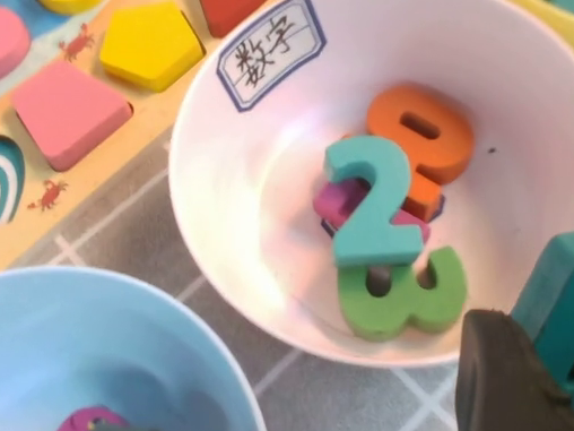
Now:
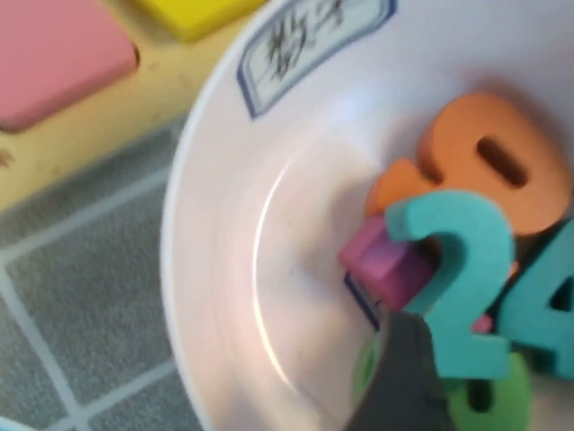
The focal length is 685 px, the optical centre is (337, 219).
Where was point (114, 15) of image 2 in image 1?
[112, 87]
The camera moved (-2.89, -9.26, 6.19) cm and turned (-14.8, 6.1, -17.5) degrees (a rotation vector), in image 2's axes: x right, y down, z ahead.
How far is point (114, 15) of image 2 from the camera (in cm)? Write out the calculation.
Match in image 1: (112, 87)
Lens distortion: small
With the camera's turn undone = (112, 87) rotated by (14.8, -6.1, 17.5) degrees = (88, -204)
Disparity in y = -204 − 15 = -219 px
Pixels from centre = -204 − 219 = -423 px
Depth = (focal length × move down − pixels from centre × move ahead) / disparity = (685 × (-9.26) − (-423) × 6.19) / (-219) = (-6343.1 − (-2618.37)) / (-219) = -3724.73 / (-219) = 17.0 cm
